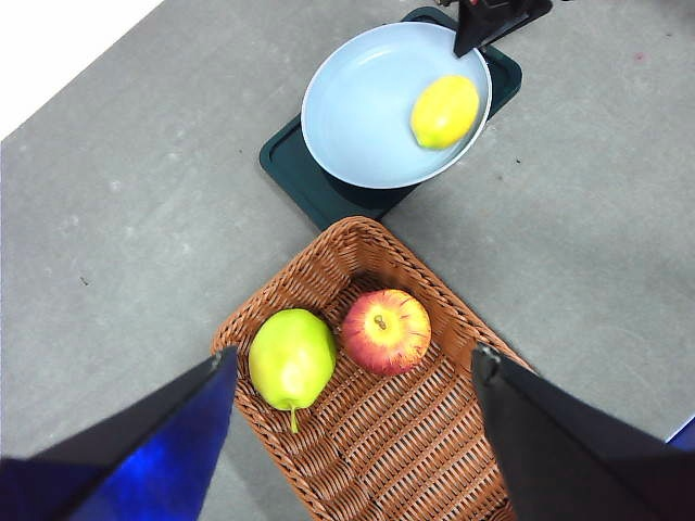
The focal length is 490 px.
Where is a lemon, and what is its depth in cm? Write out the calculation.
Position in the image: (445, 111)
Opposite edges: (414, 135), (476, 87)
Apparent span = sqrt((476 - 414)^2 + (135 - 87)^2) = 78 px
Actual span ≈ 7.6 cm
Distance = focal length * actual span / apparent span = 490 * 7.6 / 78 = 47.7 cm
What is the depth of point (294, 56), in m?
0.615
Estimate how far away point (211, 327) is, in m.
0.524
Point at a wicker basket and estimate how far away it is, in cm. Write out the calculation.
Position in the image: (434, 456)
Opposite edges: (292, 488), (480, 321)
Apparent span = sqrt((480 - 292)^2 + (488 - 321)^2) = 251 px
Actual span ≈ 19.8 cm
Distance = focal length * actual span / apparent span = 490 * 19.8 / 251 = 38.7 cm
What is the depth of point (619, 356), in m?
0.417
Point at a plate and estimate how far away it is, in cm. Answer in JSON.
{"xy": [370, 109], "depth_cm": 55.5}
